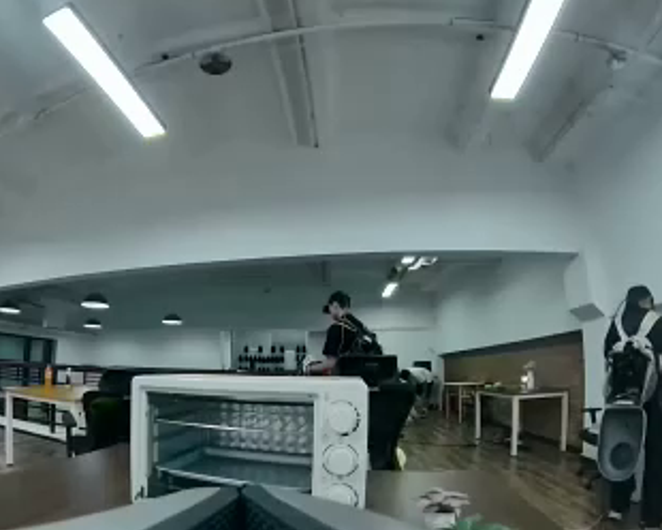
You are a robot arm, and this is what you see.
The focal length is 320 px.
### Which is closer: the surface at (481, 114), the surface at (84, 343)?
The surface at (481, 114).

### Which is closer: the surface at (507, 127), the surface at (54, 319)?
The surface at (507, 127).

### Distance of the surface at (515, 157) from the lens?
340 cm.

### What depth would a depth sensor at the camera report for the surface at (135, 263)?
314 cm.

### What depth would a depth sensor at the camera report for the surface at (28, 272)?
313 cm.

